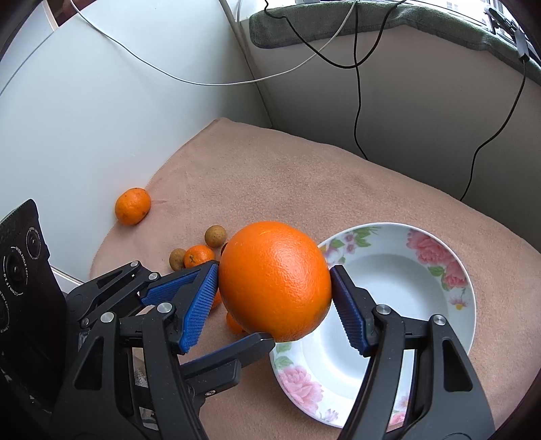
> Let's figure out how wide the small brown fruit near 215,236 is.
1 inch
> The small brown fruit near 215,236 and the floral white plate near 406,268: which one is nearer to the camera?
the floral white plate
